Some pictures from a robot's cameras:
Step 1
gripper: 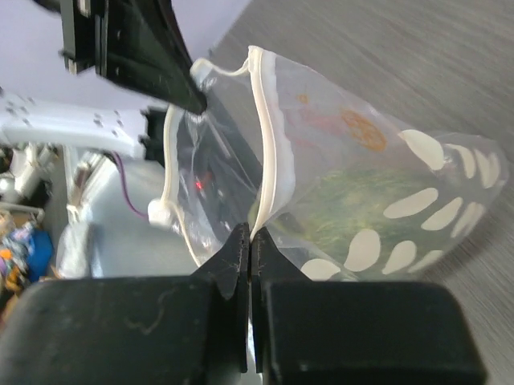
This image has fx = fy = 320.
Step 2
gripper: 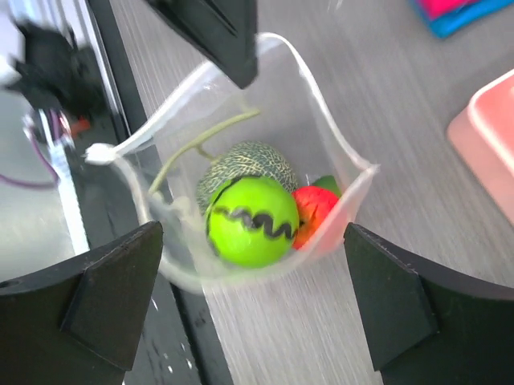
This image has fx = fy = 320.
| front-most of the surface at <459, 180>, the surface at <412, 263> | surface at <412, 263> |
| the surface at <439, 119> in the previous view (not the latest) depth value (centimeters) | 36.4 |
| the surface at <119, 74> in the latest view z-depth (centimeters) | 50.1 |
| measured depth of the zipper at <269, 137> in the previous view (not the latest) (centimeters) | 13.7 |
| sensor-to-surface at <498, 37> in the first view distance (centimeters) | 34.5 |
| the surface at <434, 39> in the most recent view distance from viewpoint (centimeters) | 43.2 |
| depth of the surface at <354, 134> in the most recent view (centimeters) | 43.2 |
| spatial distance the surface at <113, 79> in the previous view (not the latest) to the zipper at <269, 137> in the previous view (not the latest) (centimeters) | 17.6 |
